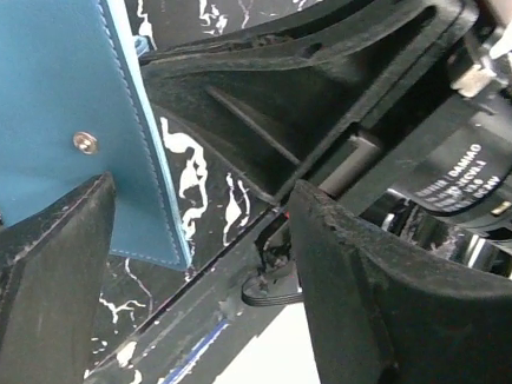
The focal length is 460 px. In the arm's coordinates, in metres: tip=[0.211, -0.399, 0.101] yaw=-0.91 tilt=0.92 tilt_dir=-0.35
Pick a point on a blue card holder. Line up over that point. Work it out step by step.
Blue card holder: at (28, 44)
Where the gripper would land: (59, 119)
Error right in the picture ~ -0.031 m
Error up in the picture ~ 0.047 m
Picture right, in the arm's axes = (cos(yaw), sin(yaw)) = (cos(-0.91), sin(-0.91)) = (0.614, -0.790)
Picture up, in the arm's axes = (-sin(yaw), cos(yaw)) = (0.790, 0.614)
Move = error right * picture right + error up * picture up = -0.031 * (0.614, -0.790) + 0.047 * (0.790, 0.614) = (0.018, 0.053) m
Goal = tip + move = (0.211, -0.399) + (0.018, 0.053) = (0.229, -0.346) m
Length of the move = sqrt(0.018**2 + 0.053**2) = 0.056 m
Lined up before moving (within 0.02 m)? 0.056 >= 0.02, so no
